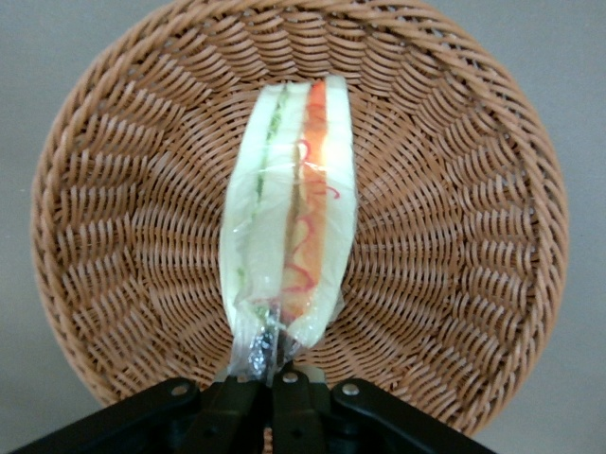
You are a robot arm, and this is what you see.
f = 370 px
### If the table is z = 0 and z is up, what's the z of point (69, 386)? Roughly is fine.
Its height is 0 mm.

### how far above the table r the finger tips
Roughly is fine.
The drop is 99 mm.

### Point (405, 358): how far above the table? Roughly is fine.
It's 16 mm up.

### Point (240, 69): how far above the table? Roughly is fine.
It's 23 mm up.

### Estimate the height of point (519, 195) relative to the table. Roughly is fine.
It's 50 mm up.

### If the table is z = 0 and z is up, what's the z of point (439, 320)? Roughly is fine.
It's 16 mm up.

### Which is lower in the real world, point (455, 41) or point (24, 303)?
It's point (24, 303).

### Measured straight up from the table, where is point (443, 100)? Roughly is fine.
Its height is 40 mm.

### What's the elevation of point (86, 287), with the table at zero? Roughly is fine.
Its height is 41 mm.

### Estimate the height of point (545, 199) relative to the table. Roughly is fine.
Its height is 62 mm.

